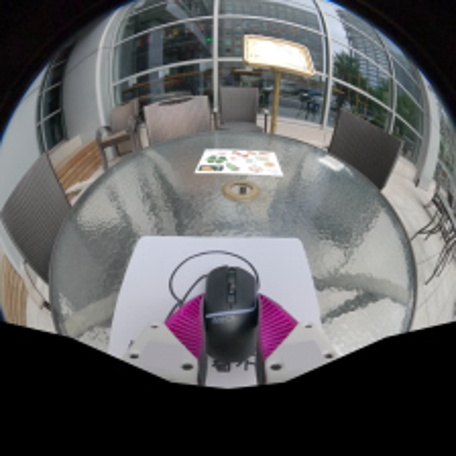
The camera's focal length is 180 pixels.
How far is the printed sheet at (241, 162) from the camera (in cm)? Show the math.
Real size ≈ 21.9 cm
Edges: (198, 160), (278, 164)
Apparent size = √((278 - 198)² + (164 - 160)²) = 80 px
Depth = focal length × real size / apparent size = 180 × 21.9 / 80 = 49.3 cm
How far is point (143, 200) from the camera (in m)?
0.348
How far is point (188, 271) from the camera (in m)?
0.234
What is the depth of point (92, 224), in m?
0.301
